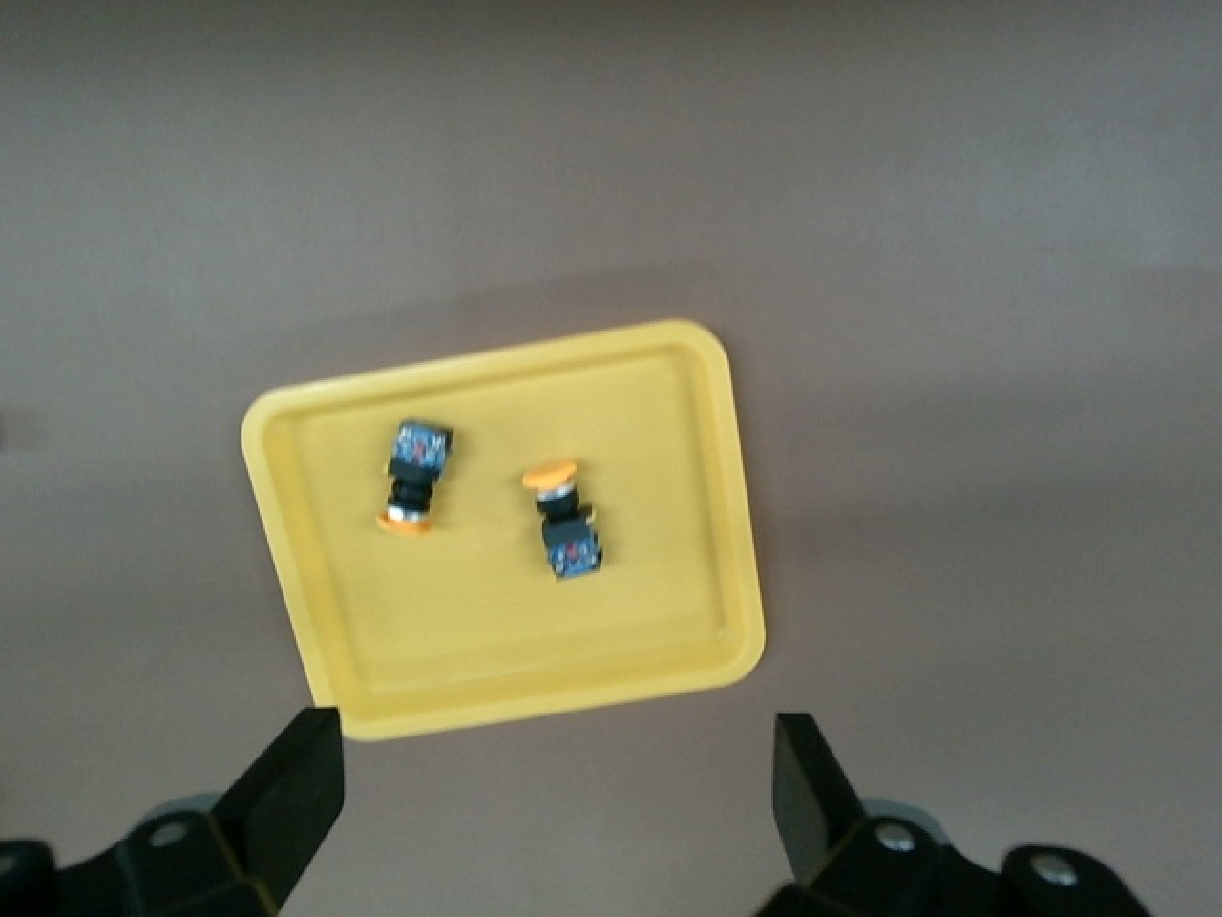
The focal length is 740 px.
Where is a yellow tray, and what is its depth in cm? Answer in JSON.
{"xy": [447, 629], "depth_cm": 55.9}
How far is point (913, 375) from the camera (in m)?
0.52
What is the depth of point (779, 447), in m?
0.53
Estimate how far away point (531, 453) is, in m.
0.53
